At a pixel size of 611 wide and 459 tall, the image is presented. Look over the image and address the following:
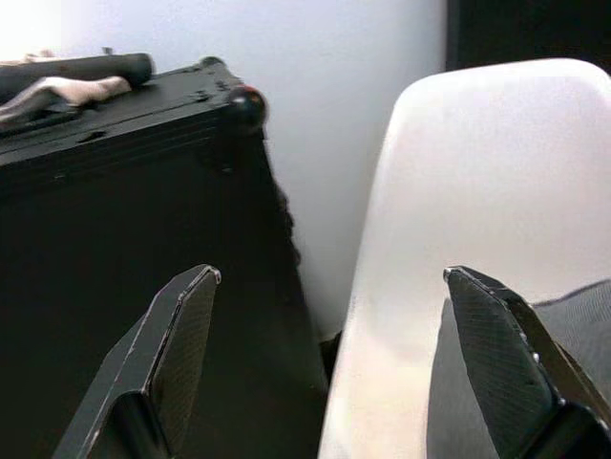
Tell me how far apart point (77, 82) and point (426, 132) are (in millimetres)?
414

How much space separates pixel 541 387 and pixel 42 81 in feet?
1.601

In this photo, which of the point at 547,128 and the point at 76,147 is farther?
the point at 547,128

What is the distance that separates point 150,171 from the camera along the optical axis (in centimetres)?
32.8

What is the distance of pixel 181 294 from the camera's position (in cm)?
8.6

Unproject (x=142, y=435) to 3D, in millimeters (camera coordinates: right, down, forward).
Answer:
(-30, 37, 69)

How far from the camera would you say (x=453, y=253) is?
1.717 ft

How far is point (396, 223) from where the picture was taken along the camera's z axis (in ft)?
1.733

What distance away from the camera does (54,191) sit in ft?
1.009

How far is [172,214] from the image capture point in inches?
13.76

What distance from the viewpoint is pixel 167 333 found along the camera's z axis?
0.076 metres

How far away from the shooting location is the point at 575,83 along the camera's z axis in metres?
0.454

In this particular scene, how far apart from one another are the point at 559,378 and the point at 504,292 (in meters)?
0.024

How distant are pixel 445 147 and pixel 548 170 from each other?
125 mm

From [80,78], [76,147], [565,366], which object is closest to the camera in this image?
[565,366]

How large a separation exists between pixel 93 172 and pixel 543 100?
49.5cm

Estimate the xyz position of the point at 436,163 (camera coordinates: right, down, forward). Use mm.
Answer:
(167, -85, 509)

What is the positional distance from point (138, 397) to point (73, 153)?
0.970 ft

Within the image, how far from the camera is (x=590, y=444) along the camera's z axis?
0.063 m

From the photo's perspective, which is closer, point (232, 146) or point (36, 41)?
point (232, 146)

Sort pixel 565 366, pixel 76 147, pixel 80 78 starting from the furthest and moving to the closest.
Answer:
pixel 80 78
pixel 76 147
pixel 565 366

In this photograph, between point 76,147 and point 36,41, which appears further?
point 36,41

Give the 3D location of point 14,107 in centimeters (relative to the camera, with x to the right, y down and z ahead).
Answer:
(-29.3, -12.0, 38.7)
